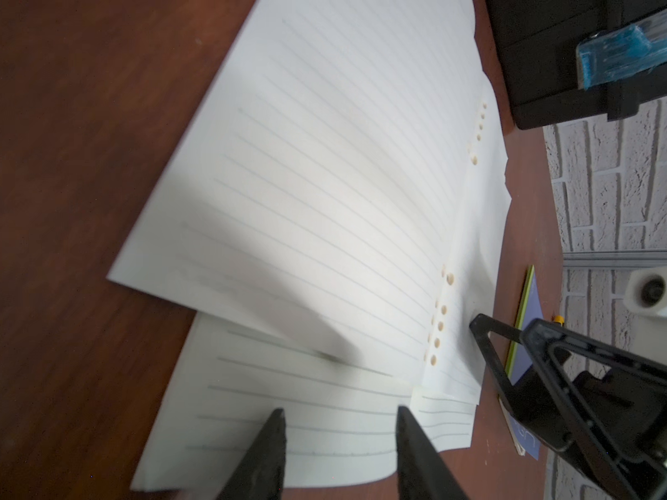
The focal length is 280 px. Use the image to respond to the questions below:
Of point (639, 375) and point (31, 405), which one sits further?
point (639, 375)

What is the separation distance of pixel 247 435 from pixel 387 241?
9.5 centimetres

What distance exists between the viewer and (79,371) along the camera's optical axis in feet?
0.23

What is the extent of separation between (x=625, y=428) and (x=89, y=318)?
0.792ft

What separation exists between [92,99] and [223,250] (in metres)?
0.05

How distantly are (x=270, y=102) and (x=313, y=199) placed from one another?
0.03 meters

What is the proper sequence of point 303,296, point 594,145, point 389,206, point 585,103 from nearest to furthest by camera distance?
point 303,296, point 389,206, point 585,103, point 594,145

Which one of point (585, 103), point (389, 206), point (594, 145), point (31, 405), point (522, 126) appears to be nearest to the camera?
point (31, 405)

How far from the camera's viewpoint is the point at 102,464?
71 mm

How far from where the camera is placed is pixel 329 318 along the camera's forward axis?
115mm

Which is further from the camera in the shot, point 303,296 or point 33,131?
point 303,296

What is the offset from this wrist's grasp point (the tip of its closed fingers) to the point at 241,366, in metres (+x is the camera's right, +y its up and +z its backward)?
(-0.034, 0.016, 0.000)

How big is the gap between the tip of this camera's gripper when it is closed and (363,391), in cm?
4.2

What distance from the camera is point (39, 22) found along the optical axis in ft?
0.22

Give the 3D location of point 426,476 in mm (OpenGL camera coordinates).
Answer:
(21, -49, -62)

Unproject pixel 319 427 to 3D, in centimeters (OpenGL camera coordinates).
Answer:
(-0.5, -7.0, -11.7)

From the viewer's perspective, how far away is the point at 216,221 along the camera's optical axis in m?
0.09

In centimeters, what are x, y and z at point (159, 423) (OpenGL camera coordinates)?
(-4.9, -4.6, -7.9)

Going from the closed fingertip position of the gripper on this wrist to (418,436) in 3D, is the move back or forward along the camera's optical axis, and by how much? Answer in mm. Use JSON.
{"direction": "back", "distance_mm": 20}

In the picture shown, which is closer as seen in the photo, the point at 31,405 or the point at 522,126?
the point at 31,405

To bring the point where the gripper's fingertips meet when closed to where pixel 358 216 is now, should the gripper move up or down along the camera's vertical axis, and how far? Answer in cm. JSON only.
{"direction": "up", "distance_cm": 6.6}

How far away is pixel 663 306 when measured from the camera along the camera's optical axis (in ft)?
0.58

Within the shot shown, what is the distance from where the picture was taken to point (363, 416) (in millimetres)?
135

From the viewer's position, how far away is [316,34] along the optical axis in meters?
0.11

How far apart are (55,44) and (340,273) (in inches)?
3.91

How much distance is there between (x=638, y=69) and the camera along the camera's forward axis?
260 millimetres

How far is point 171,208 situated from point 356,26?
0.362ft
